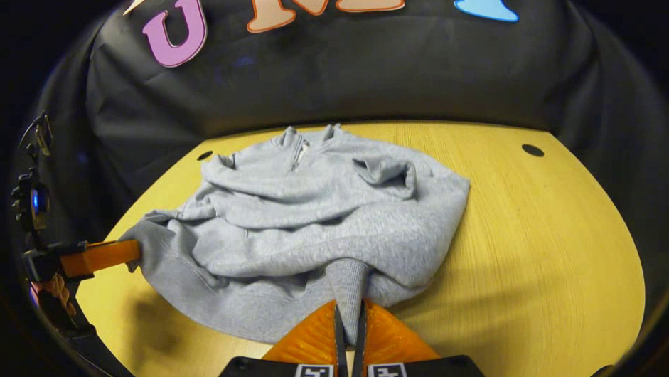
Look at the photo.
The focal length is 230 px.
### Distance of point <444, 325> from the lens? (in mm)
Roughly 147 mm

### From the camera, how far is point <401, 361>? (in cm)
Roughly 6.5 cm

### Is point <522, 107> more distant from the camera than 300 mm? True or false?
True

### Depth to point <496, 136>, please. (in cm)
Roughly 41.3 cm

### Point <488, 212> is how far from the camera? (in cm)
Roughly 24.5 cm

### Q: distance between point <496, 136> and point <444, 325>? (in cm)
Roughly 47.1 cm

